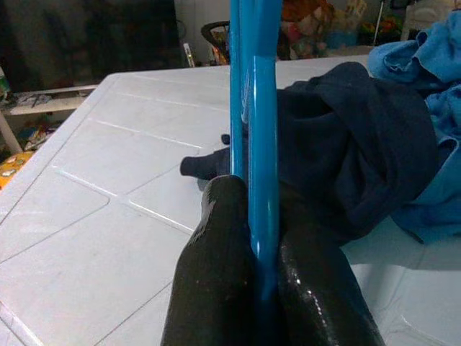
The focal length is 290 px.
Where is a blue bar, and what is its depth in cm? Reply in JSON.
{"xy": [238, 165], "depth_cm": 11.5}
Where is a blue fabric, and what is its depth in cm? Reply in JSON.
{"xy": [431, 216], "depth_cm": 19.9}
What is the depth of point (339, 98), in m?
0.19
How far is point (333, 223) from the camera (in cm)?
18.5
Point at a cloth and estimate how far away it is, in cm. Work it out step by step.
Pixel: (423, 63)
Opposite edges: (414, 40), (437, 89)
Size in the image = √((437 − 414)² + (89 − 40)²) = 54 px
Real size ≈ 5.7 cm
Distance = focal length × real size ÷ size in the image = 290 × 5.7 ÷ 54 = 30.6 cm
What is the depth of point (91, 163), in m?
0.34
